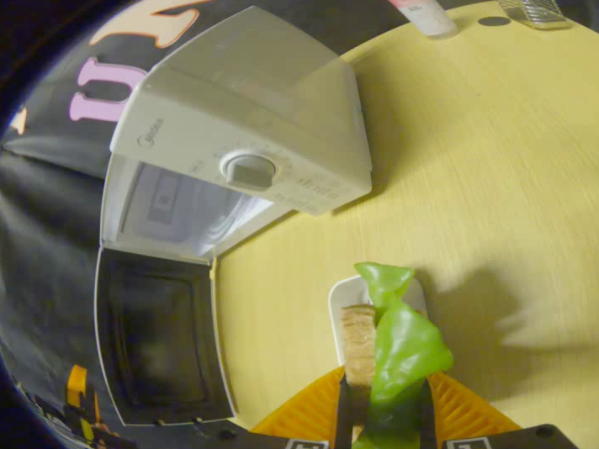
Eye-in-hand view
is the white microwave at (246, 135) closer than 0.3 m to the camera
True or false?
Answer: true
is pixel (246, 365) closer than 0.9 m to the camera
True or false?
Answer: true
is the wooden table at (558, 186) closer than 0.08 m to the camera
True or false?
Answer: false
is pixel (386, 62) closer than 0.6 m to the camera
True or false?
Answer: true
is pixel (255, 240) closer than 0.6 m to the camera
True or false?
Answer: true
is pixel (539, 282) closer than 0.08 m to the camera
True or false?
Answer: false
